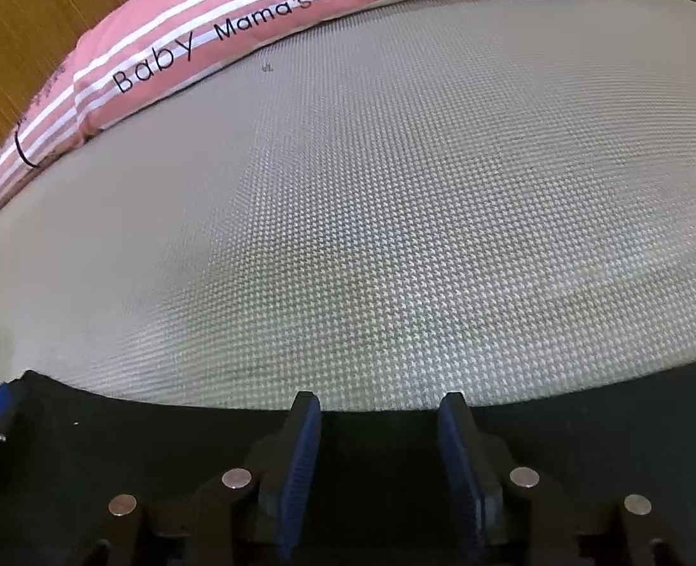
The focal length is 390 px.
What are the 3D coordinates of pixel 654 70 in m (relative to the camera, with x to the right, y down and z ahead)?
(0.196, -0.145, 0.170)

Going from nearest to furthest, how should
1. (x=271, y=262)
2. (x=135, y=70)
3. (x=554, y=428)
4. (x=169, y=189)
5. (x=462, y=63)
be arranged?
(x=554, y=428), (x=271, y=262), (x=462, y=63), (x=169, y=189), (x=135, y=70)

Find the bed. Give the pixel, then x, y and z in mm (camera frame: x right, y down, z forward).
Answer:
[445,188], at (44, -43, 172)

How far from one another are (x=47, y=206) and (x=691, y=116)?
55.0cm

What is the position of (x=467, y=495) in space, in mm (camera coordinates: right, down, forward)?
(25, 46, 73)

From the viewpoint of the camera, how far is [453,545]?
0.336ft

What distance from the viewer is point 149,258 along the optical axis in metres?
0.218

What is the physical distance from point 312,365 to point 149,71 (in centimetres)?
30.9

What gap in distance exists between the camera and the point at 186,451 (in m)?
0.146

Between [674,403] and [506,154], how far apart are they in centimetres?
13.3

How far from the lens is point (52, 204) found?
0.320 m

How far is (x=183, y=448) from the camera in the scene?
0.484 ft

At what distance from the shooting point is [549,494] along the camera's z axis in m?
0.065

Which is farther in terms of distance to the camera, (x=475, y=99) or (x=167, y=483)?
(x=475, y=99)

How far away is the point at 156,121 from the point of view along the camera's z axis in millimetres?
301

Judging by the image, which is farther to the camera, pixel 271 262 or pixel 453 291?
pixel 271 262

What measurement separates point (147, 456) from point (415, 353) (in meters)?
0.129

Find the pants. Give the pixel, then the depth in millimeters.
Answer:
[667,444], 92 millimeters

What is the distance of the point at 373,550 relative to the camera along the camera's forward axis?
0.358 ft
